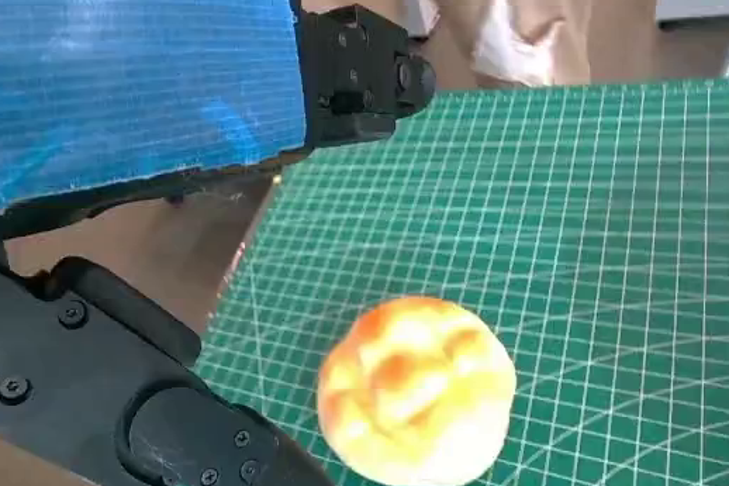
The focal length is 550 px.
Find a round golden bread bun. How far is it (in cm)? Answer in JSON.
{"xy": [415, 388], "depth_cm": 20.3}
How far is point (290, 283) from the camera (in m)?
0.31
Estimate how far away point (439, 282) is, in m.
0.28
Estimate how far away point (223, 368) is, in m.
0.30
